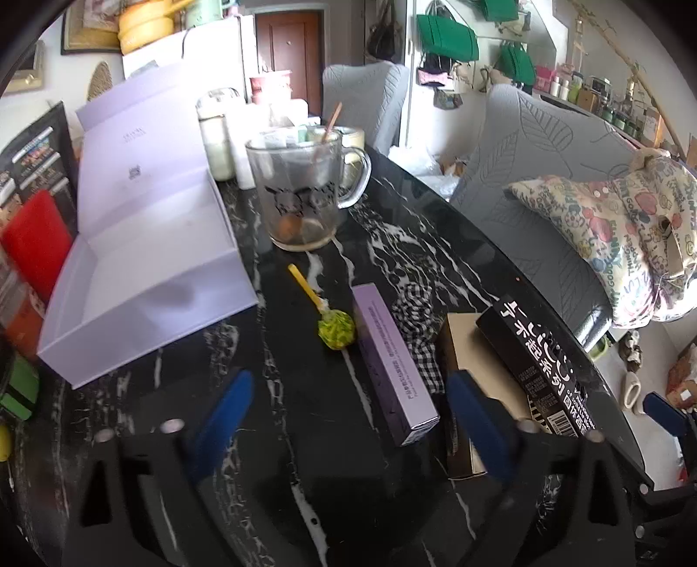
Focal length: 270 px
Input: From this vantage point, how far off is pixel (200, 335), in centimetres? Roughly is fine.
Output: 19
Input: Does pixel (408, 421) sit beyond the 20 cm mark from the camera? Return a boolean.
Output: False
Input: Tell me how far into the scene pixel (234, 328) sits, measured from the camera. I need it in centimetres. Roughly is fine.
Output: 20
Input: Distance of pixel (442, 384) from the lens, in centimetres? Roughly is fine.
Output: 17
Input: How far is pixel (396, 138) from pixel (200, 335), in centimetres? Roughly is fine.
Output: 214
Input: I'd like the distance from the camera to pixel (376, 299). I need it in centimetres. Roughly is fine.
Output: 15
